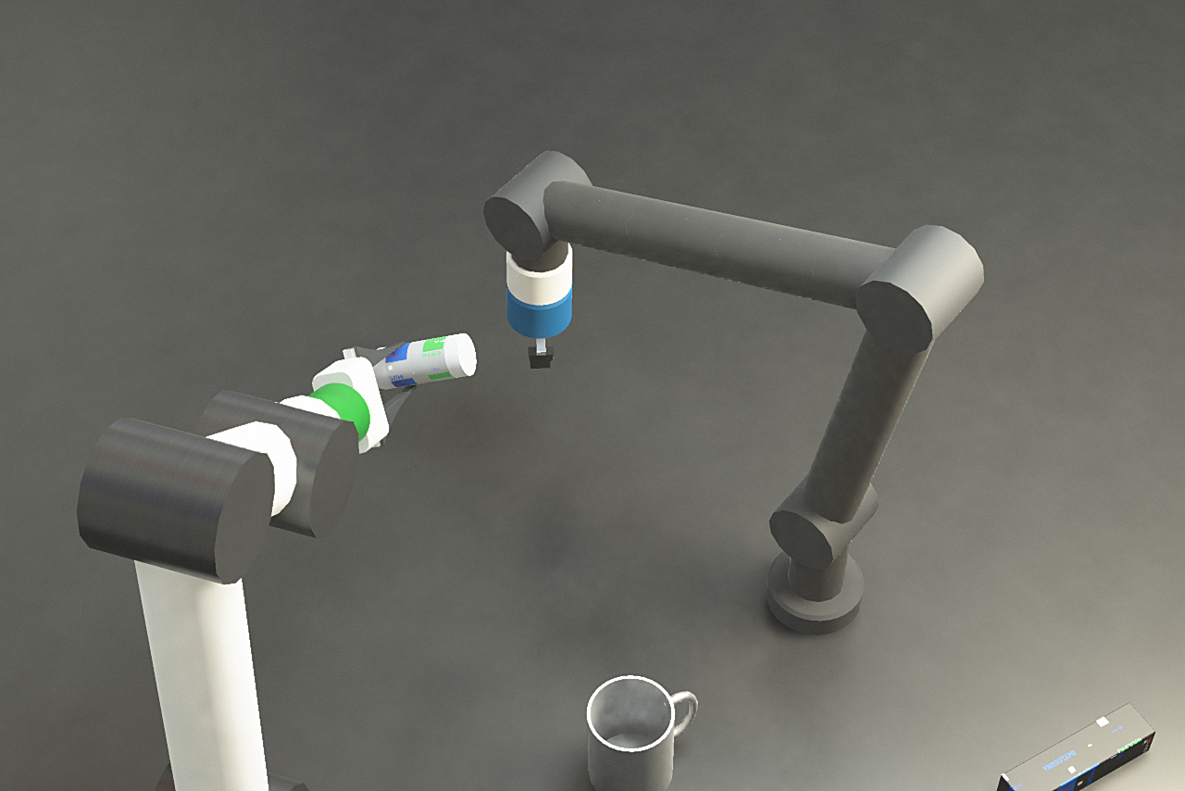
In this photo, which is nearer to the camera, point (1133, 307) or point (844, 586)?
point (844, 586)

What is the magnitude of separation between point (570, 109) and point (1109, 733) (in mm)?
1167

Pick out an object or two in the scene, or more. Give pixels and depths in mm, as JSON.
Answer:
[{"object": "bottle", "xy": [427, 362], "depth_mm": 2052}]

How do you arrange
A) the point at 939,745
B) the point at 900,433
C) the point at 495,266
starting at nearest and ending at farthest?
1. the point at 939,745
2. the point at 900,433
3. the point at 495,266

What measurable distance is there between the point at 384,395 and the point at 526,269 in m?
0.376

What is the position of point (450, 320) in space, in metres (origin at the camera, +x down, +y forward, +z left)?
(-0.094, 2.536, 0.179)

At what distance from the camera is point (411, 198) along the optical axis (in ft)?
8.792

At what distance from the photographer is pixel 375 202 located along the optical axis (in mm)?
2676

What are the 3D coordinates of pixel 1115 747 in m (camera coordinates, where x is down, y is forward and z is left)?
(0.363, 2.081, -0.539)

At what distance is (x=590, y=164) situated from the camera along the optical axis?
271.9 centimetres

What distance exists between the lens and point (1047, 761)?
6.797ft

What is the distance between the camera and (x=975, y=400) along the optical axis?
8.003 feet

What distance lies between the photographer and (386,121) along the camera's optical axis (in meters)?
2.779

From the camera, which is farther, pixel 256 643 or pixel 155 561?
pixel 256 643

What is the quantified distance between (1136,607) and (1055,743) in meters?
0.207

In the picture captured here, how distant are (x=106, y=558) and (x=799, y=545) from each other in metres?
0.794

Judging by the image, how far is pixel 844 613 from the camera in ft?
7.227

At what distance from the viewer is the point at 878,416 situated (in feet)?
6.332
